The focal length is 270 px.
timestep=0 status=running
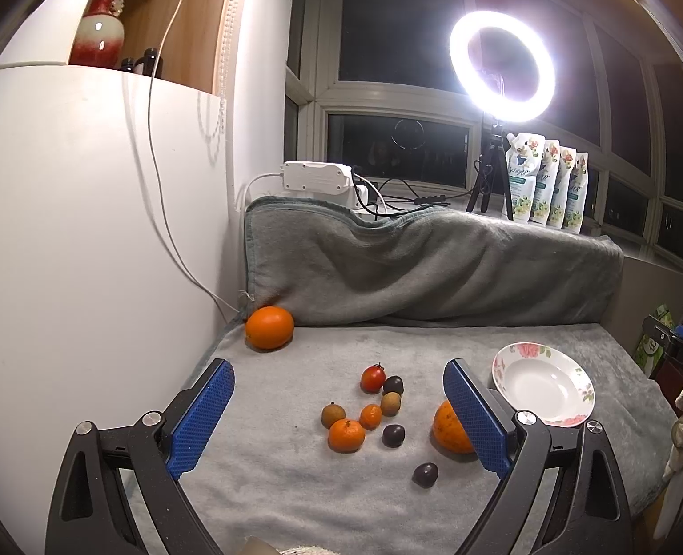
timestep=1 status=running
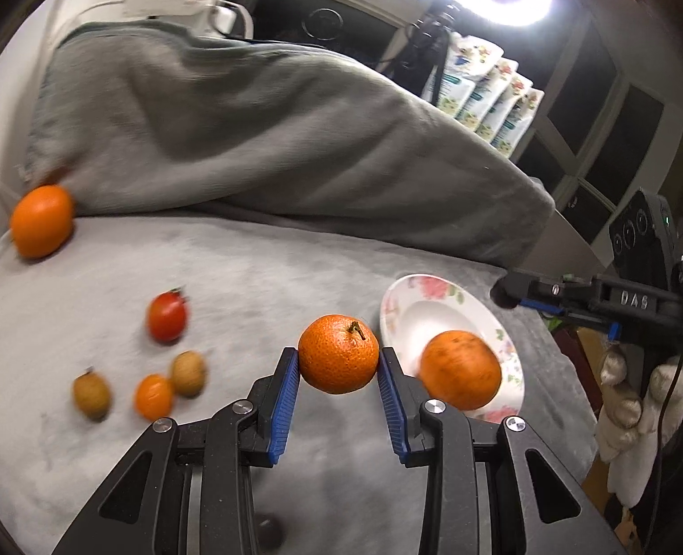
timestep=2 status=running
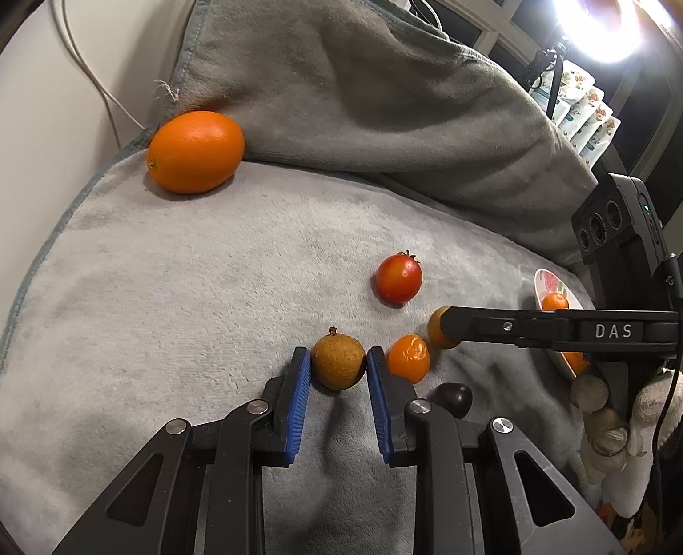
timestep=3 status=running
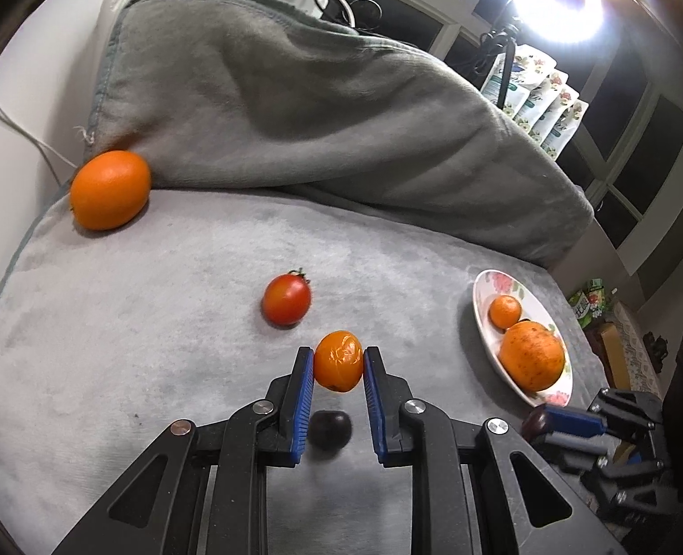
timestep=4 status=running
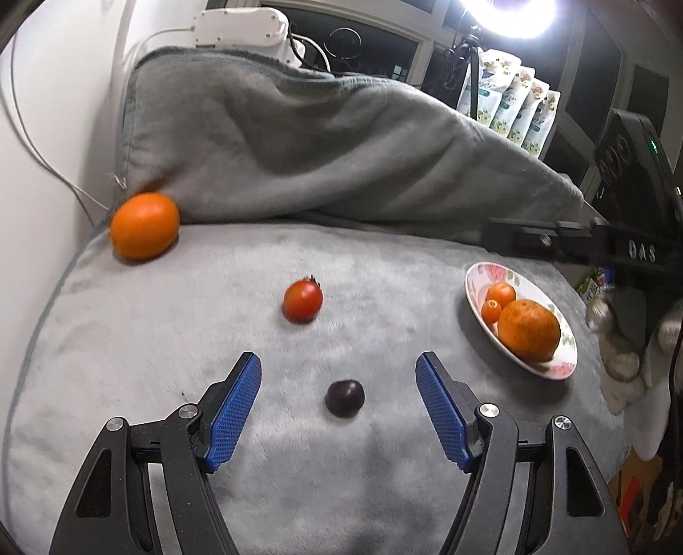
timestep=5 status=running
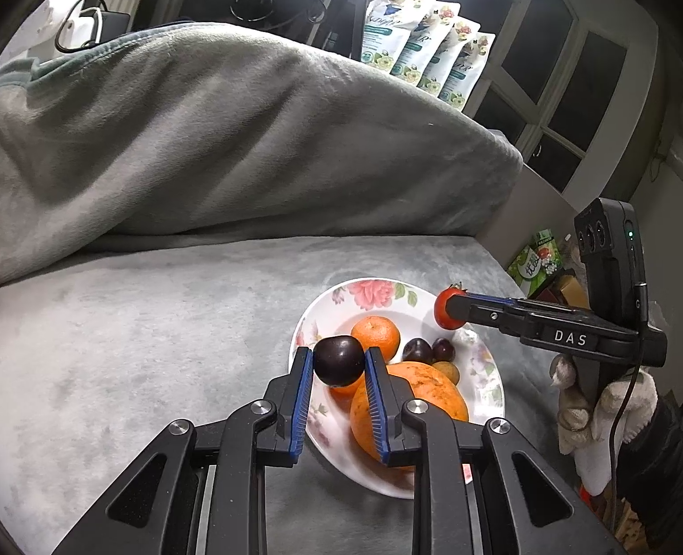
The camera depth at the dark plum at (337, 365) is 11.5 centimeters.
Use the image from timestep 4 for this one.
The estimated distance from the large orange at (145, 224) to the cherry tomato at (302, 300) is 16.1 centimeters.
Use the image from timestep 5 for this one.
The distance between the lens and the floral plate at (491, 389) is 19.4 centimeters.
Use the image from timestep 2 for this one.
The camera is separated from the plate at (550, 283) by 28.5 centimeters.
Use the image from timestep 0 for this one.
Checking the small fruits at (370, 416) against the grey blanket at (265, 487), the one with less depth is the grey blanket.
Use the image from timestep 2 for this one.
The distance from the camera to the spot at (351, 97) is 22.1 centimeters.
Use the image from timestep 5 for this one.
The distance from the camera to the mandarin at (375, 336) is 19.0 centimeters.
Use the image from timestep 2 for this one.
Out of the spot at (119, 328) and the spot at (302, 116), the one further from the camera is the spot at (302, 116).
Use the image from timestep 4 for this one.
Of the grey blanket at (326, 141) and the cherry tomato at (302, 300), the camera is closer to the cherry tomato.
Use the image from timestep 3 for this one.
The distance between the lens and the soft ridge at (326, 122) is 23.5 centimeters.
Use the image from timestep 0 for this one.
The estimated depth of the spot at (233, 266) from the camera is 47.7 centimeters.
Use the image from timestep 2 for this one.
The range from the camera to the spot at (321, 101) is 21.8 centimeters.
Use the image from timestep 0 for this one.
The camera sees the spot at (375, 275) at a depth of 44.6 centimeters.
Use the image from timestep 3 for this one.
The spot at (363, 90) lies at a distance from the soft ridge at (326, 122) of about 4.9 centimeters.
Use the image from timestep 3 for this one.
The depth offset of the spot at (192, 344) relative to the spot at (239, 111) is -6.8 centimeters.
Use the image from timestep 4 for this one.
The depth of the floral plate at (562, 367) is 21.5 centimeters.
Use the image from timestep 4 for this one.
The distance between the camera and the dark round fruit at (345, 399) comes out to 15.9 centimeters.
